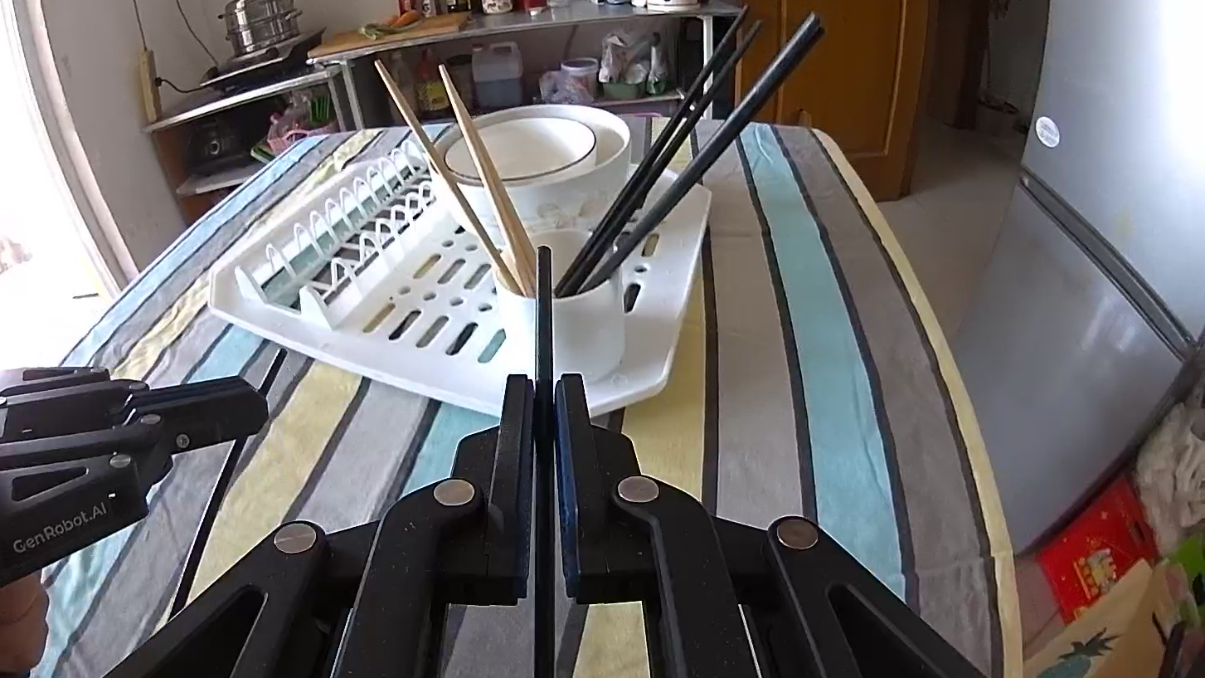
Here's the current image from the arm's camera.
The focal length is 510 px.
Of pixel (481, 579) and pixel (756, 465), pixel (756, 465) is lower.
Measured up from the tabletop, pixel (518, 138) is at 2.5 in.
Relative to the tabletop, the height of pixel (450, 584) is 6.0 in.
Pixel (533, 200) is 2.6 in above the tabletop.
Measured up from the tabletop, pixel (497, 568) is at 6.0 in.
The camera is 9.0 in above the tabletop.
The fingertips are 4.8 in off the tabletop.
